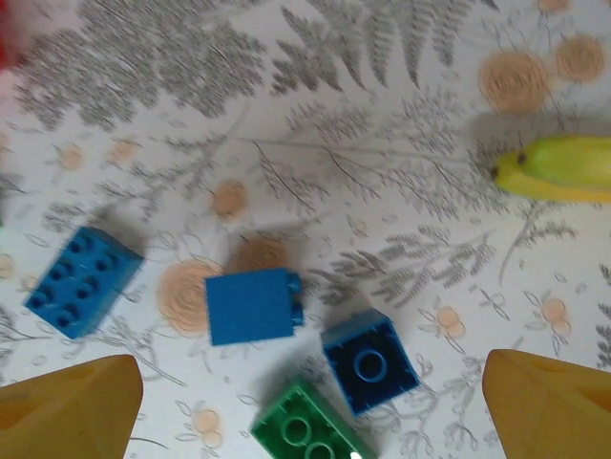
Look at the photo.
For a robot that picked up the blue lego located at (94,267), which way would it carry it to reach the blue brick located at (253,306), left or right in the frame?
right

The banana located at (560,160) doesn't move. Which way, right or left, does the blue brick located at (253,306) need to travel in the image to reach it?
right

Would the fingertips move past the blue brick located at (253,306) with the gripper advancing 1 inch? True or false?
false

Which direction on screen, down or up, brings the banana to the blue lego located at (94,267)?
down

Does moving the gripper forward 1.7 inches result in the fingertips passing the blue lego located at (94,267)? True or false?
false

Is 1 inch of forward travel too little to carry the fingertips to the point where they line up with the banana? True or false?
true

